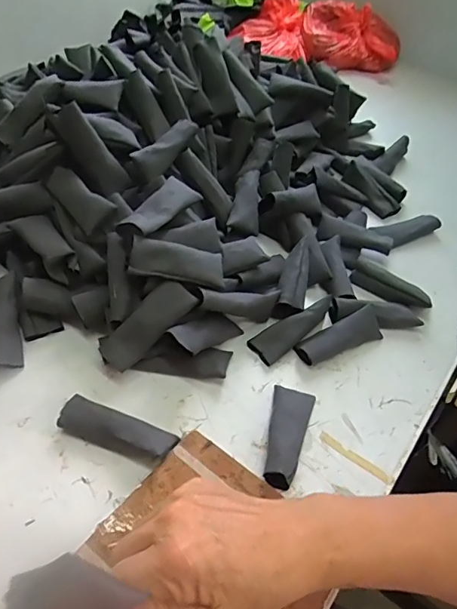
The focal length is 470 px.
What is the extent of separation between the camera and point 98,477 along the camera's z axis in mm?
422

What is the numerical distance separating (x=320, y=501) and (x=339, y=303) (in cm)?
31.5

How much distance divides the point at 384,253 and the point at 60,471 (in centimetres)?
47.2

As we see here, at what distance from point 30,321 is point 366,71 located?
951mm

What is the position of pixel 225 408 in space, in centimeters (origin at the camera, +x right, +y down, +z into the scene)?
(-0.2, 10.7, 47.6)

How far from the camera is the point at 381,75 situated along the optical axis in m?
1.085

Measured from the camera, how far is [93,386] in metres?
0.483

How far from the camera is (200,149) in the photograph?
2.154 ft

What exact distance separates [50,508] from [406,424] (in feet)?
1.147

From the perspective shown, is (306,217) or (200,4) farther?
(200,4)

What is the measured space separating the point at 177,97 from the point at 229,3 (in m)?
0.606

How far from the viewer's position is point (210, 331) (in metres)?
0.494

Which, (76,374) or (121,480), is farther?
(76,374)

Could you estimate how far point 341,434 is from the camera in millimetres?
464

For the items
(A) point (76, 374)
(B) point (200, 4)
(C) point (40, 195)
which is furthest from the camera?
(B) point (200, 4)

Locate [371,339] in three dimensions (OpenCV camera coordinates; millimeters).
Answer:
(170, 42, 548)

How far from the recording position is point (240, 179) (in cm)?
65.7

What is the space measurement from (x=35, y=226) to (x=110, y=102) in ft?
0.626

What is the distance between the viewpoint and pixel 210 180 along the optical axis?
0.610 metres

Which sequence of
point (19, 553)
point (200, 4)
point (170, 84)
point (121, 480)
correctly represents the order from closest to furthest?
1. point (19, 553)
2. point (121, 480)
3. point (170, 84)
4. point (200, 4)

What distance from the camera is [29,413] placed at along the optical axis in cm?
46.0

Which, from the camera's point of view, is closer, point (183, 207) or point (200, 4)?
point (183, 207)

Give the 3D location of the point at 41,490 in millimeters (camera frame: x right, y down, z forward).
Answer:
(-162, 161, 412)
